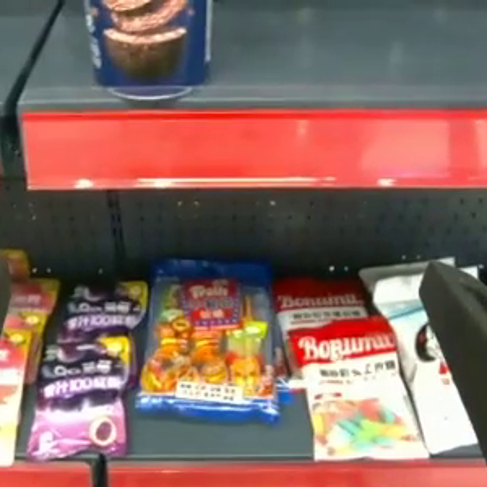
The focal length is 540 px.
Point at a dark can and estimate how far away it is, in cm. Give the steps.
Pixel: (150, 33)
Opposite edges: (91, 50), (210, 50)
Apparent size = 210 - 91 = 119 px
Physical size ~ 6.2 cm
Distance = focal length * physical size / apparent size = 540 * 6.2 / 119 = 28.1 cm
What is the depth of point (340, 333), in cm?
64.6
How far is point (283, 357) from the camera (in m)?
0.656
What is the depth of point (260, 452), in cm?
58.9
